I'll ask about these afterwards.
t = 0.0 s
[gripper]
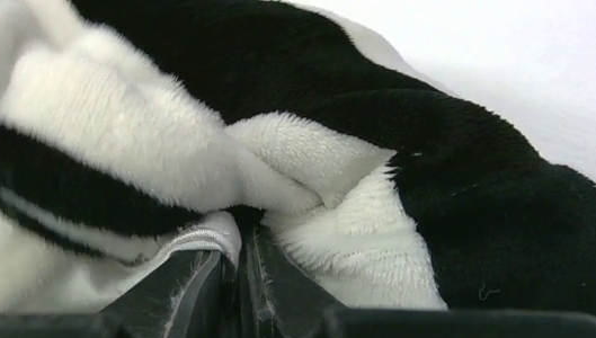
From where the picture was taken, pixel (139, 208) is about 11.8cm away.
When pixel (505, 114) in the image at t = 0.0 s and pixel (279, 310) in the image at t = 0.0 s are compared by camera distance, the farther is pixel (505, 114) in the image at t = 0.0 s.
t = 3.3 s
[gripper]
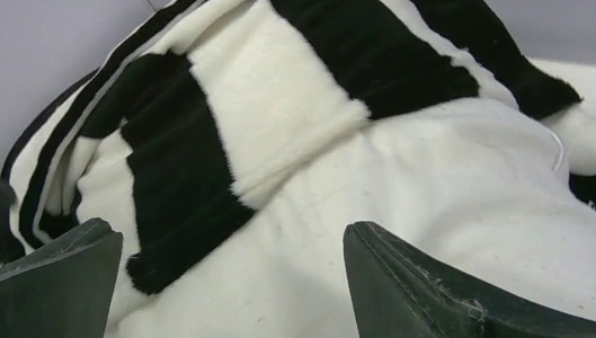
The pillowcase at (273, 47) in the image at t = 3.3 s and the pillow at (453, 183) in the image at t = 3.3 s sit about 12.7cm from each other.
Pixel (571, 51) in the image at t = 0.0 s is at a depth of 38.5cm.
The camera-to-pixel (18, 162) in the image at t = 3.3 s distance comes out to 32.4cm.
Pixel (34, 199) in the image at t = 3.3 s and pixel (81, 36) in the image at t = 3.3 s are 45.6cm apart.
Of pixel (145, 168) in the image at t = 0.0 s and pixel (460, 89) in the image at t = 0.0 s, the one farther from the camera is pixel (460, 89) in the image at t = 0.0 s.
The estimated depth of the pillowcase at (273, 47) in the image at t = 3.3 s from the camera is 27.9cm.
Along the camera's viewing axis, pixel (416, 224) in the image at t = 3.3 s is 20.3cm out.
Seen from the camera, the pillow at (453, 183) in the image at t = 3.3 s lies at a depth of 21.2cm.
